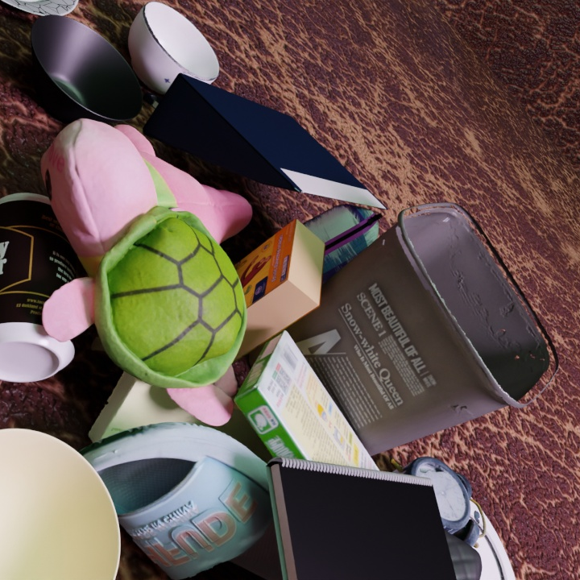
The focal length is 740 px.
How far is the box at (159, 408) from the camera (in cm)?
61.2
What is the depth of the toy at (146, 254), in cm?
54.0
